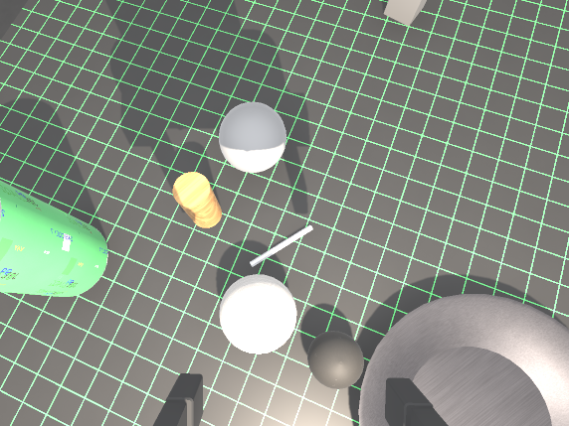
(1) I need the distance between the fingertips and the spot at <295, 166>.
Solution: Distance is 21.4 cm.
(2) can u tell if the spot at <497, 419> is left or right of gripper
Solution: Should be right.
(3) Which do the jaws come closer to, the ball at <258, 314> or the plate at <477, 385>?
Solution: Closer one's the ball.
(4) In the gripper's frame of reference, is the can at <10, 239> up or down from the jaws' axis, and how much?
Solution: Should be 5.4 cm up.
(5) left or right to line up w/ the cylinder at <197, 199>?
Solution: I'd say left.
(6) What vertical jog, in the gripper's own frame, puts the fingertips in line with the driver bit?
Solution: Target offset 4.1 cm up.
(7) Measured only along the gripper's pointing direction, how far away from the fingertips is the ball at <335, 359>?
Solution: Around 9.5 cm forward.
